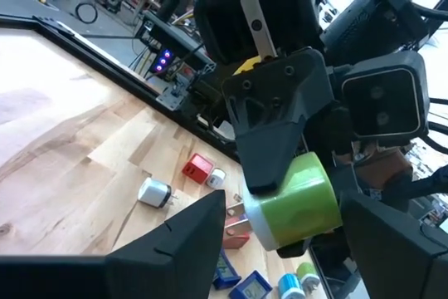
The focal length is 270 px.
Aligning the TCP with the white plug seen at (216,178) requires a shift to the left.
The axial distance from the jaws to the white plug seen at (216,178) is 38.0 cm.
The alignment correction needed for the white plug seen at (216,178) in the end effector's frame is 9.7 cm to the left and 17.4 cm down.
